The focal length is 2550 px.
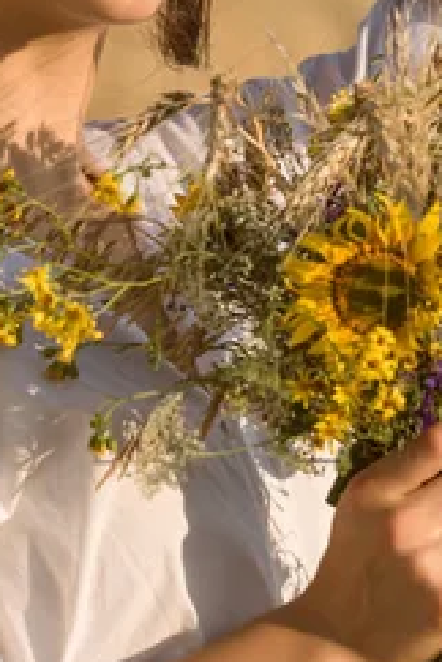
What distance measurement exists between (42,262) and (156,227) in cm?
37

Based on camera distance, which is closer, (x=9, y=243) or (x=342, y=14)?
(x=9, y=243)

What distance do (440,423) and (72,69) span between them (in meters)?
0.80

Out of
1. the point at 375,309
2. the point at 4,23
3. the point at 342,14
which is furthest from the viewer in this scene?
the point at 342,14

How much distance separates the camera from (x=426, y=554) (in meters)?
2.67

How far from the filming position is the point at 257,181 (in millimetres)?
2711

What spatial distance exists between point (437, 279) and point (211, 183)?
10.7 inches

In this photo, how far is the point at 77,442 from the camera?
2832mm

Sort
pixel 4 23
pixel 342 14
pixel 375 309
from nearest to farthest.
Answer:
pixel 375 309 → pixel 4 23 → pixel 342 14

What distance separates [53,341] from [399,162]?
1.65ft

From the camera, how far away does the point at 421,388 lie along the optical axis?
2671 mm

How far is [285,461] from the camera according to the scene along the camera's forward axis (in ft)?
9.15

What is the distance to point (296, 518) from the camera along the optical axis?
3047mm

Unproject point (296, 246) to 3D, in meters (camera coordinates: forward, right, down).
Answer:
(2.56, 0.08, -0.08)

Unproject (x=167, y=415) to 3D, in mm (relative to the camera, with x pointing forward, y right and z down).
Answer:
(2613, -54, 86)

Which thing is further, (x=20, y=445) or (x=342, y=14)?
(x=342, y=14)

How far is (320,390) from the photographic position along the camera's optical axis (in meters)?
2.58

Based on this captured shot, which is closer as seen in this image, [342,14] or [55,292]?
[55,292]

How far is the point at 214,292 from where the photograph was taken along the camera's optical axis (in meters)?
2.68

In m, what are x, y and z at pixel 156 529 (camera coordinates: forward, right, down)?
(2.85, -0.07, 0.22)

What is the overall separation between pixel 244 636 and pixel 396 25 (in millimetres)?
895

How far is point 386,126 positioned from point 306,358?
9.8 inches

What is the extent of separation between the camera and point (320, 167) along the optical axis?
2609mm
